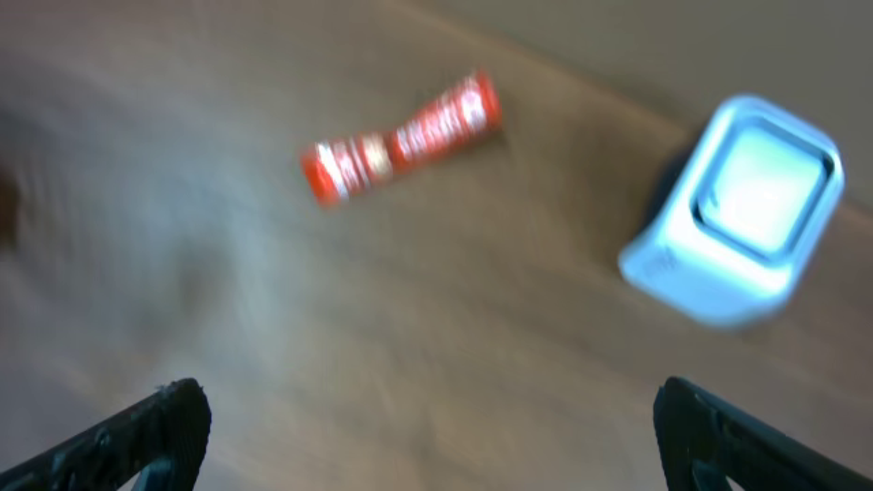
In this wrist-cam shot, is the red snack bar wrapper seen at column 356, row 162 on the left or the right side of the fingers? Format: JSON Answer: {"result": "left"}
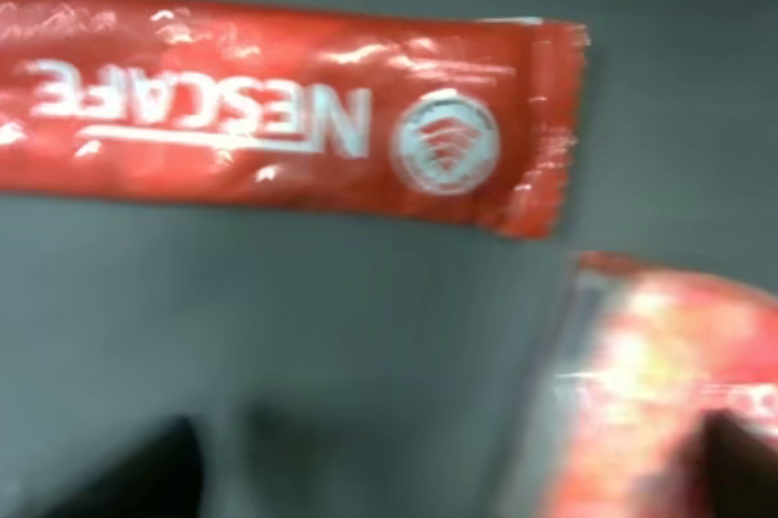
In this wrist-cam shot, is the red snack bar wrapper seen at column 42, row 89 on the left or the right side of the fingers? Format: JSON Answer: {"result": "left"}
